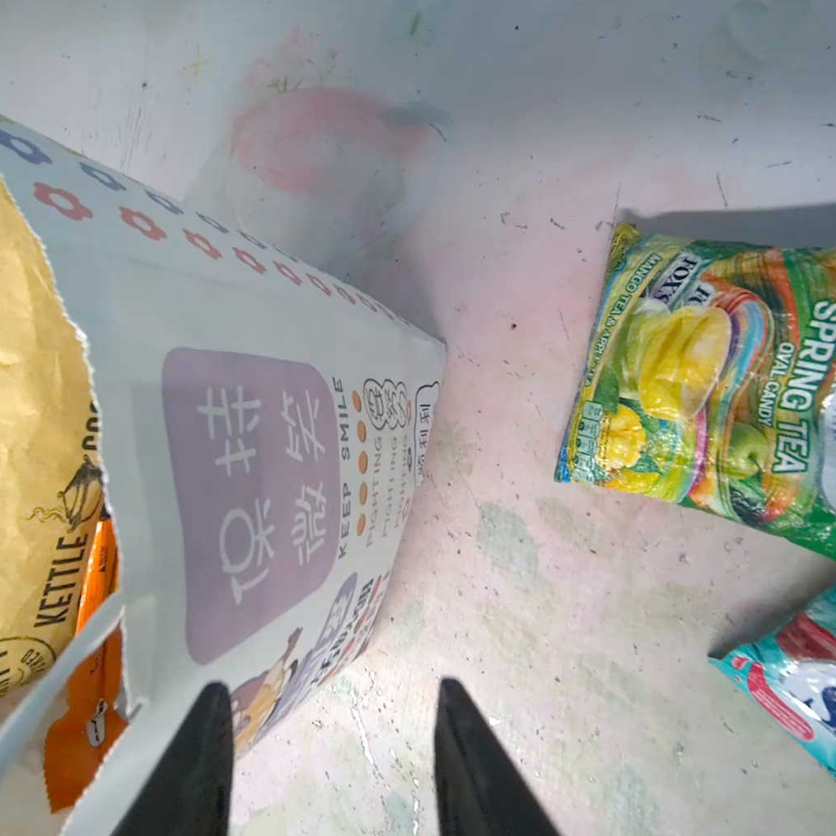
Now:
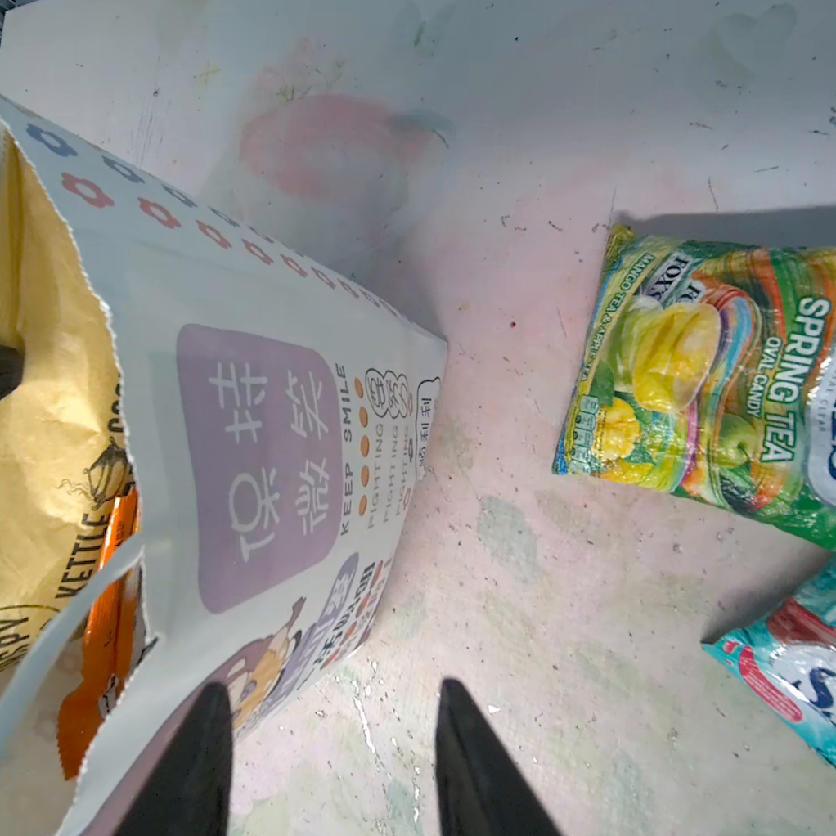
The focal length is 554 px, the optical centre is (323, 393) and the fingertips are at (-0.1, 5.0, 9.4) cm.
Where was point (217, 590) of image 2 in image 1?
[206, 638]
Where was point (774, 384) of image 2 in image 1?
[786, 392]
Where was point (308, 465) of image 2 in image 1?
[305, 490]
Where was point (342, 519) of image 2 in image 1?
[339, 542]
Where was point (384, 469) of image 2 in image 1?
[382, 484]
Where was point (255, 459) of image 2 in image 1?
[248, 491]
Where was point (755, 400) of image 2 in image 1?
[766, 408]
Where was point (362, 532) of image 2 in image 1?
[361, 552]
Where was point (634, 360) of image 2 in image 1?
[640, 365]
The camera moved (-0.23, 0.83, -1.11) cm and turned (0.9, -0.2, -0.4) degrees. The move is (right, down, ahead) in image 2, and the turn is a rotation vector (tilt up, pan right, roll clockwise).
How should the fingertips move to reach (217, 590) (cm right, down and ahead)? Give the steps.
Same point in image 1: (206, 638)
Lens distortion: small
With the camera's turn undone = (206, 638) rotated by (-0.9, 0.2, 0.4) degrees = (205, 647)
Disparity in y = 647 - 590 = 57 px
Pixels from centre = 647 - 393 = 254 px
Depth = (focal length * move down - pixels from centre * move ahead) / disparity = (554 * 0.83 - 254 * (-1.11)) / 57 = (459.82 - (-281.94)) / 57 = 741.76 / 57 = 13.0 cm
Right of the camera ~ -2.5 cm
Down from the camera ~ 4.3 cm
From the fingertips = (right, down, depth) - fingertips = (-2.5, 4.3, 13.0) - (-0.1, 5.0, 9.4) = (-2.4, -0.7, 3.6) cm
If I closed now, would that point be between the fingertips? no
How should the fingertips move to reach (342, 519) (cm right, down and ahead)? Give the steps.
Same point in image 1: (339, 542)
Lens distortion: small
With the camera's turn undone = (339, 542) rotated by (-0.9, 0.2, 0.4) degrees = (340, 552)
Disparity in y = 552 - 519 = 33 px
Pixels from centre = 552 - 393 = 159 px
Depth = (focal length * move down - pixels from centre * move ahead) / disparity = (554 * 0.83 - 159 * (-1.11)) / 33 = (459.82 - (-176.49)) / 33 = 636.31 / 33 = 19.3 cm
Right of the camera ~ 0.7 cm
Down from the camera ~ 4.1 cm
From the fingertips = (right, down, depth) - fingertips = (0.7, 4.1, 19.3) - (-0.1, 5.0, 9.4) = (0.8, -0.9, 9.9) cm
If I closed now, would that point be between the fingertips? no
